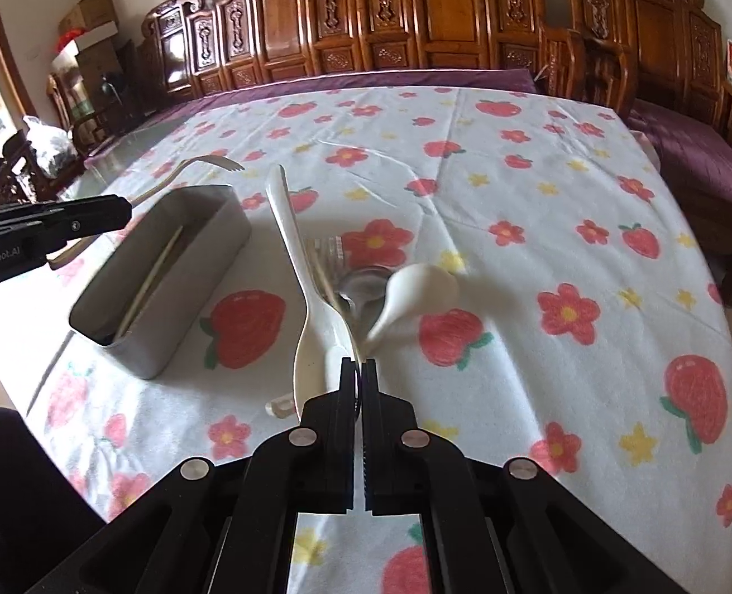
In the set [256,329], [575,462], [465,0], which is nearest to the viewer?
[575,462]

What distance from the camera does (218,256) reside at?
0.306m

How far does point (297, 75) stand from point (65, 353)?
138.0 cm

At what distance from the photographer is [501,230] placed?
0.300 meters

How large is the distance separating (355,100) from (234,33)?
1170 mm

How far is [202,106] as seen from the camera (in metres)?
1.239

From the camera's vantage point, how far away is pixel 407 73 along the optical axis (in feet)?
3.297

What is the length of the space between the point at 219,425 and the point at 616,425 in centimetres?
27.5

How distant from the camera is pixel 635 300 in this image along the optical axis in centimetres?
22.7

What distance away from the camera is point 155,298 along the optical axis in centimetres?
23.6

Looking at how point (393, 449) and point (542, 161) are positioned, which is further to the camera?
point (542, 161)

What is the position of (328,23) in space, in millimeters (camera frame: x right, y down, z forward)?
(-141, -1085, 1039)

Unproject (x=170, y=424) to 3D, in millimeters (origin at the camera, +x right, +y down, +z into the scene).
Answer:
(-150, 100, 222)

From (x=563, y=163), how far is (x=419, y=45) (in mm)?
994

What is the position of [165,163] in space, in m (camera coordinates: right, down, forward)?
(-0.402, -0.267, 0.568)

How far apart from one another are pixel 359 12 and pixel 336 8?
100mm

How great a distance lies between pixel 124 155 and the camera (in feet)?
2.356

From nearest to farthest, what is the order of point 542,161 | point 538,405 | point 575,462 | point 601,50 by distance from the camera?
point 575,462 → point 538,405 → point 542,161 → point 601,50

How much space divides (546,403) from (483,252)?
14.2 cm

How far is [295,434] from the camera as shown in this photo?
0.080 meters

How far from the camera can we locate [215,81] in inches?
52.68

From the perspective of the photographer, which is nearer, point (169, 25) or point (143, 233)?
point (143, 233)

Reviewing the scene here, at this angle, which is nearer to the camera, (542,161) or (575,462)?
(575,462)
